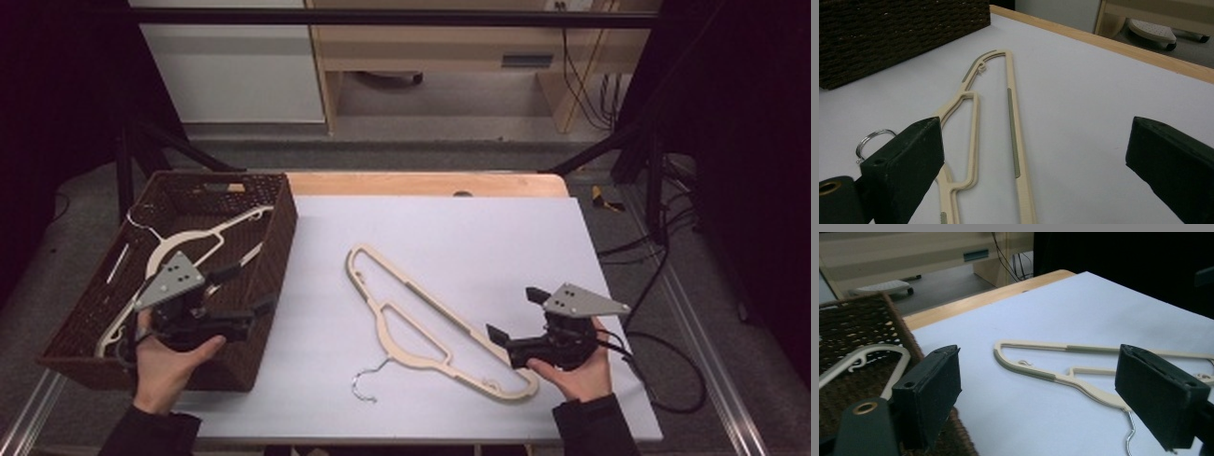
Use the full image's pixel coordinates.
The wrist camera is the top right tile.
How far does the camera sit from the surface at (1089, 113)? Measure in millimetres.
288 mm

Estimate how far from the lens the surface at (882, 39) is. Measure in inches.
14.1 in

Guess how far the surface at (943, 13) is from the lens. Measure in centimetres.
41.5 cm

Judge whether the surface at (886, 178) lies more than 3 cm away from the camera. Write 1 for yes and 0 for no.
1

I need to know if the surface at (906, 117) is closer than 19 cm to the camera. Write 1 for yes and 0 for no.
0

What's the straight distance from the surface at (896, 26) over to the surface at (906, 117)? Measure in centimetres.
18.7 cm

